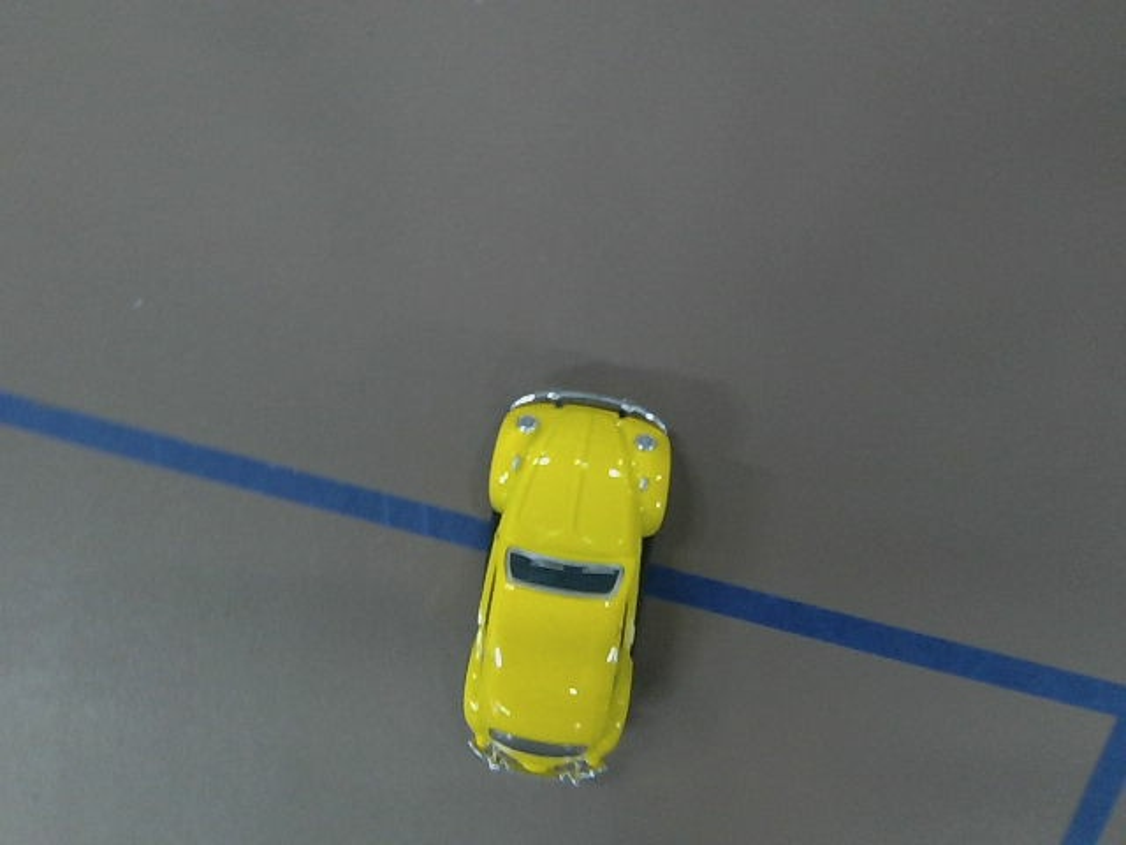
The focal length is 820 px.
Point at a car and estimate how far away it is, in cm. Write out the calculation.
Location: (581, 467)
Opposite edges: (531, 774), (593, 395)
Span in the image = sqrt((593 - 531)^2 + (774 - 395)^2) = 384 px
Physical span: about 10.9 cm
Depth = focal length * physical span / span in the image = 820 * 10.9 / 384 = 23.3 cm
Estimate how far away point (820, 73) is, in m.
0.21
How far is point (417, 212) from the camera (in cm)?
22.5
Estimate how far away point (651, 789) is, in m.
0.26
